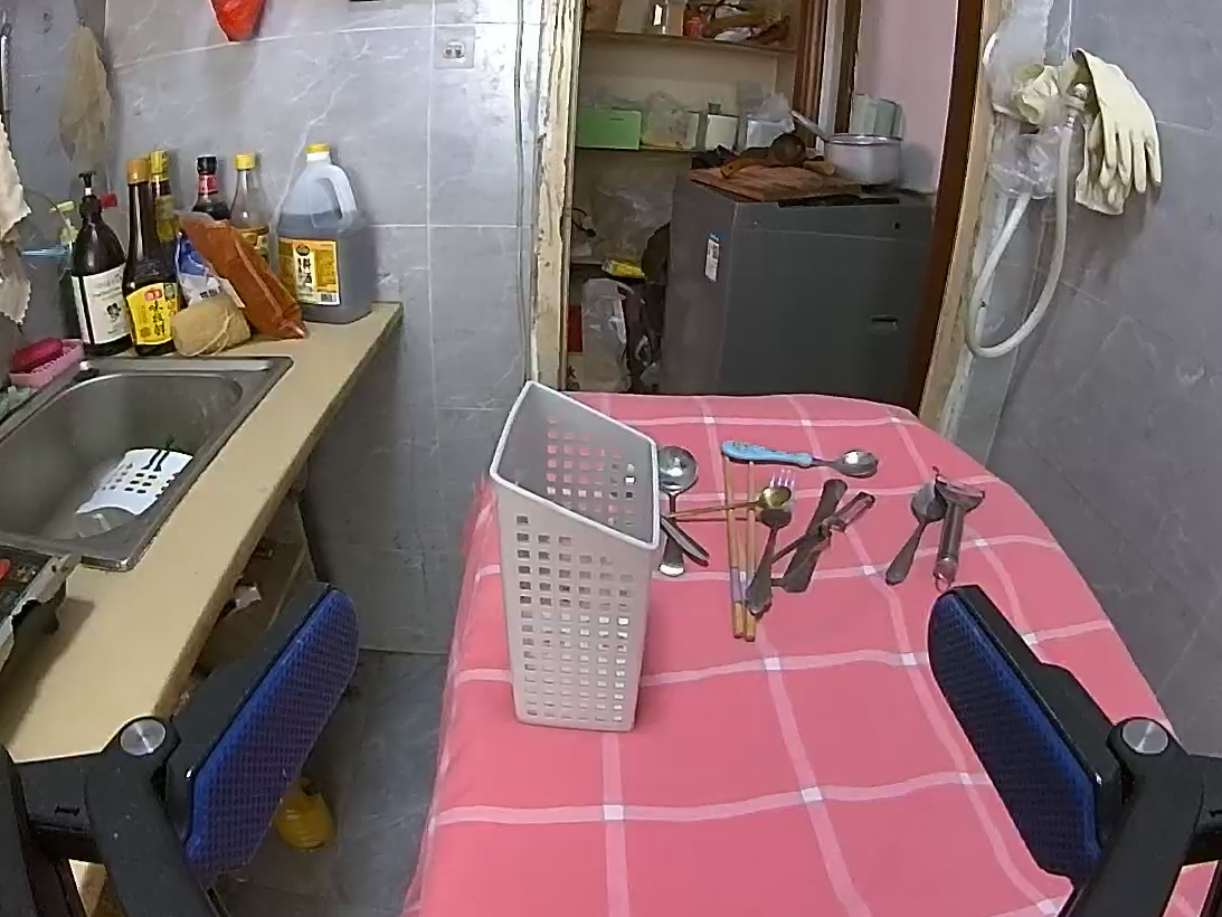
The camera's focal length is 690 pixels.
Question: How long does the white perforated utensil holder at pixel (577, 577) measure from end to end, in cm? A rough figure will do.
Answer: I'd put the white perforated utensil holder at pixel (577, 577) at 20 cm.

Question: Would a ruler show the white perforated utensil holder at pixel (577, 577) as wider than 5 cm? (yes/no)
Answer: Yes.

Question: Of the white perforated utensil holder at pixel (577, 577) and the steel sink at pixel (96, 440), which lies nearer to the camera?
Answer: Should be the white perforated utensil holder.

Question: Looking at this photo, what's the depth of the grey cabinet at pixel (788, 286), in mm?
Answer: 1431 mm.

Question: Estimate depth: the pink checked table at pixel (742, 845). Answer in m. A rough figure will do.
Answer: Close to 0.28 m.

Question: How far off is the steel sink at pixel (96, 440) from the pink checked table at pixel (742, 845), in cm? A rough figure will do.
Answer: approx 89 cm

